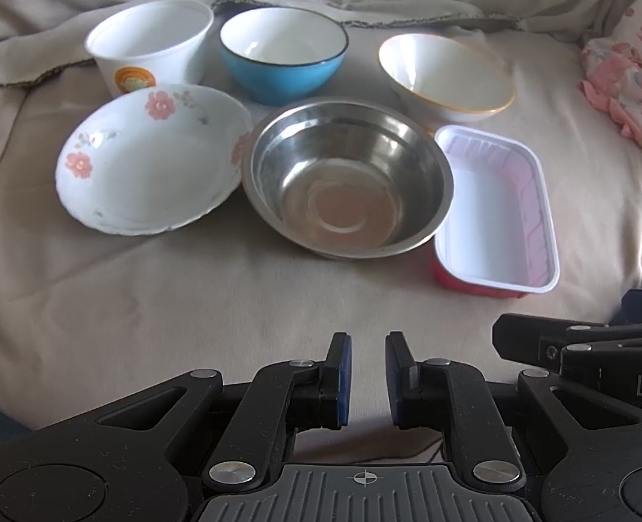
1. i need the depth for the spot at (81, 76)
0.487m
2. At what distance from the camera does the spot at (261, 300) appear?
0.345m
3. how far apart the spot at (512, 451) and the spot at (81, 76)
0.608m
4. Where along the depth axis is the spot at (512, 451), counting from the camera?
0.064m
